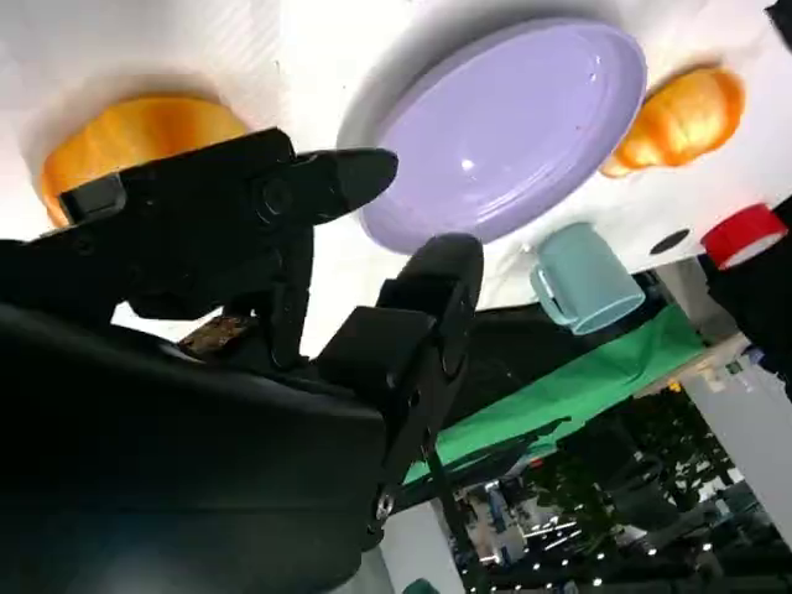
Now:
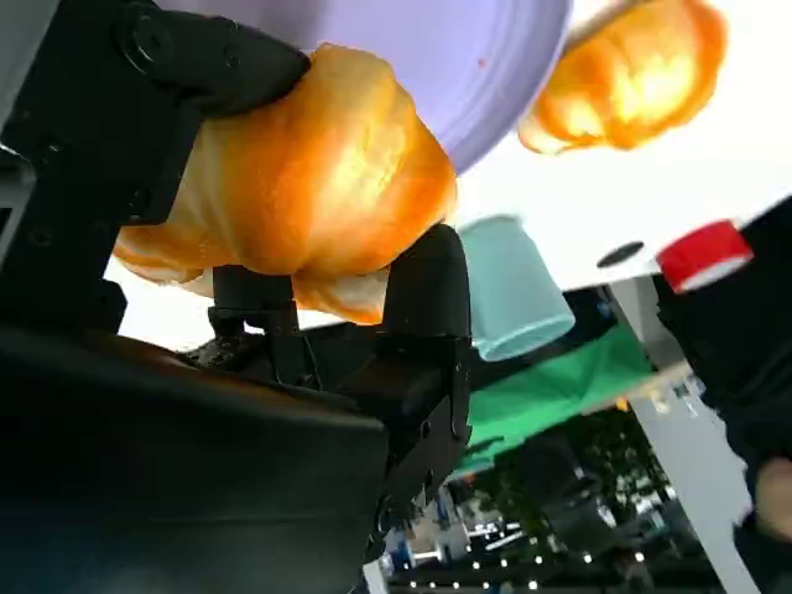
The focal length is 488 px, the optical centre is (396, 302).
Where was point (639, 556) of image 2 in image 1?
[706, 546]
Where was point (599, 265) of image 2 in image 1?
[652, 252]
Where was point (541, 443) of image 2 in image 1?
[598, 429]
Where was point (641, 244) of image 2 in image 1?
[687, 231]
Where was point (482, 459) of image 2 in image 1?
[545, 445]
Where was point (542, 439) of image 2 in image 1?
[600, 424]
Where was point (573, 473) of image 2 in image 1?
[632, 456]
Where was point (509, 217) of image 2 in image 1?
[584, 222]
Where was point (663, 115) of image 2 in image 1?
[703, 146]
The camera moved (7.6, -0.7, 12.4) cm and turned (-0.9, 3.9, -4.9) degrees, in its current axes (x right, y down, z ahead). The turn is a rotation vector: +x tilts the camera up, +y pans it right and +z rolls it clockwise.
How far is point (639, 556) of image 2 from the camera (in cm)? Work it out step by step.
Same point in image 1: (706, 546)
Lens distortion: small
With the camera's turn undone = (706, 546) rotated by (0.9, -3.9, 4.9) degrees = (639, 550)
Shift in y = 550 - 556 = -6 px, too small to triangulate
Depth by eye ≈ 450.0 cm
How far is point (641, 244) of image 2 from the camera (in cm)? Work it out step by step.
Same point in image 1: (687, 231)
Lens distortion: small
With the camera's turn undone = (687, 231) rotated by (0.9, -3.9, 4.9) degrees = (649, 249)
Shift in x = 649 - 641 = 8 px, too small to triangulate
Depth by eye ≈ 55.5 cm
